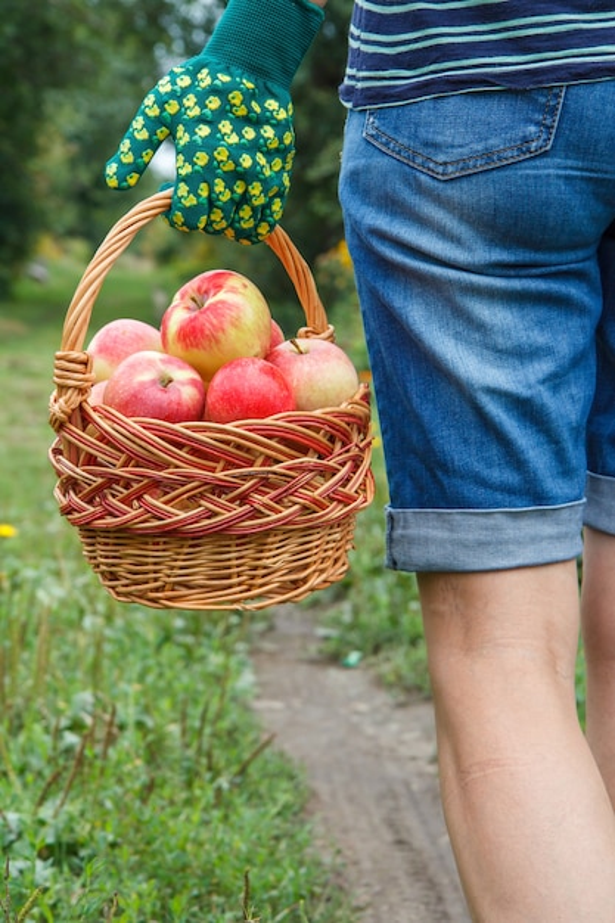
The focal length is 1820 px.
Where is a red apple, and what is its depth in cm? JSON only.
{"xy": [217, 322], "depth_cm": 164.3}
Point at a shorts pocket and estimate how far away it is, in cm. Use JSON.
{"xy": [468, 130], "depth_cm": 137.0}
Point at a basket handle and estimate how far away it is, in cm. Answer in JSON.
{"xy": [92, 286], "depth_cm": 157.0}
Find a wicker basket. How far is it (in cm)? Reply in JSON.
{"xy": [207, 474], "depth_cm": 150.9}
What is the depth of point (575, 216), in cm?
137.8
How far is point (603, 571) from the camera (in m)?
1.572
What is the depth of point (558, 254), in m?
1.393
